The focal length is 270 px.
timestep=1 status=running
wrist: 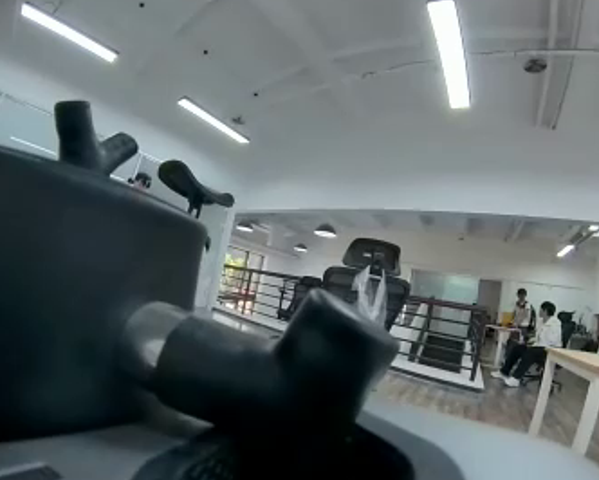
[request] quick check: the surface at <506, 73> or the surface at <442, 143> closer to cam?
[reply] The surface at <506, 73>
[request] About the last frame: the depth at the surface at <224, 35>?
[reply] 337 cm
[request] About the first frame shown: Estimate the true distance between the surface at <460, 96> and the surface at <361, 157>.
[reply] 239 cm
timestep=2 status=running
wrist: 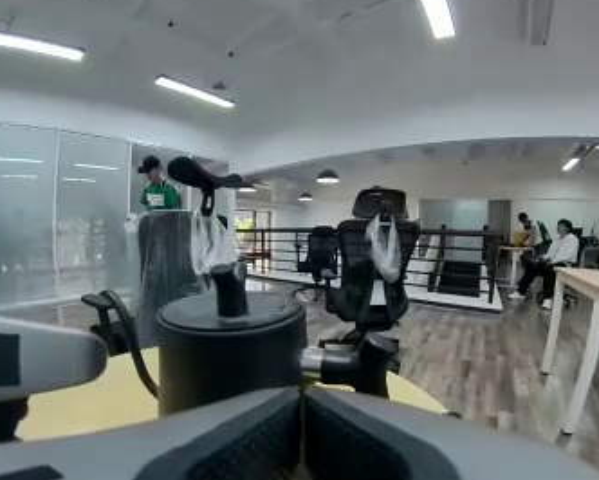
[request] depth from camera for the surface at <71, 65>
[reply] 334 cm
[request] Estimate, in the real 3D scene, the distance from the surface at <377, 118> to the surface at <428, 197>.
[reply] 273 cm
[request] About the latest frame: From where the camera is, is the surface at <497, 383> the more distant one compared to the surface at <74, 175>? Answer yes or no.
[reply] No
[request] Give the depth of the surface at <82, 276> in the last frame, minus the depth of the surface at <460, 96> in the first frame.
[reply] 149 cm
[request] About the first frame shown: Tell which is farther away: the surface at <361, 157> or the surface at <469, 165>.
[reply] The surface at <361, 157>
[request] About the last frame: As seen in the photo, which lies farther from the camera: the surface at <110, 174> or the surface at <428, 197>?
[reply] The surface at <428, 197>
